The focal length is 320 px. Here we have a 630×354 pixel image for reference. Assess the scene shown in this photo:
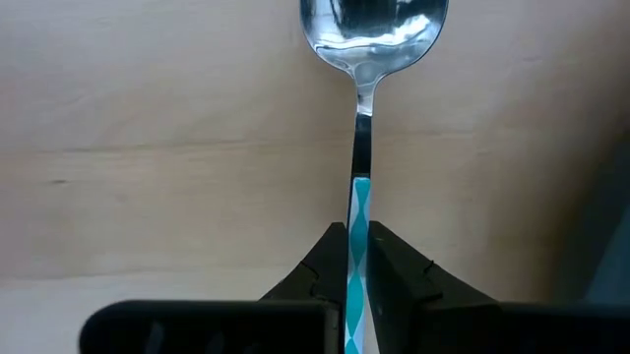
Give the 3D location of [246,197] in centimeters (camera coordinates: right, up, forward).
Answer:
(-2.5, -0.6, 11.4)

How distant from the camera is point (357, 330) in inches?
3.85

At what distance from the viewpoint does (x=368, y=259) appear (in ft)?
0.280

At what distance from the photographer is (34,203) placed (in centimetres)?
11.0

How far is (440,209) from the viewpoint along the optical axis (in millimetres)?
119

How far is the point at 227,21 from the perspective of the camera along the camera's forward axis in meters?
0.099

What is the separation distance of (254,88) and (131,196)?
5.8 cm

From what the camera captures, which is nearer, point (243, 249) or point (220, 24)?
point (220, 24)

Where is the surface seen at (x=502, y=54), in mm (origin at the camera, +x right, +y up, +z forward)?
(62, 42, 106)

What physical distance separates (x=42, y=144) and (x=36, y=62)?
0.026 meters

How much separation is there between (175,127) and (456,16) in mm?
99

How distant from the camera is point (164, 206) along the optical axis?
11.3 cm

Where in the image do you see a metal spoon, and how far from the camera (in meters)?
(374,29), 0.091 meters

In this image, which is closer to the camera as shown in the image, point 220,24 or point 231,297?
point 220,24

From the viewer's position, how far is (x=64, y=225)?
4.46 inches

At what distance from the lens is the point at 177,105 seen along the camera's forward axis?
10.4cm

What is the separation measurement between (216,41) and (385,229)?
0.079m
